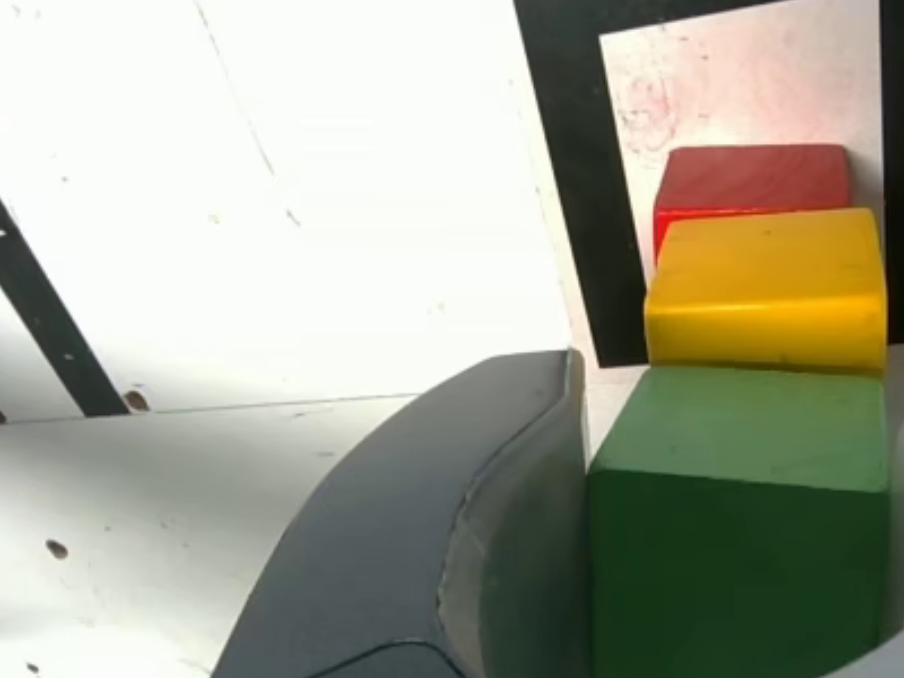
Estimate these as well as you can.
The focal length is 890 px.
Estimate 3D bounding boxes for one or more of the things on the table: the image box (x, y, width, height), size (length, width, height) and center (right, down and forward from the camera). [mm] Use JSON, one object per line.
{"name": "yellow block", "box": [644, 208, 242, 167], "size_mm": [38, 12, 85], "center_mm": [63, -22, 173]}

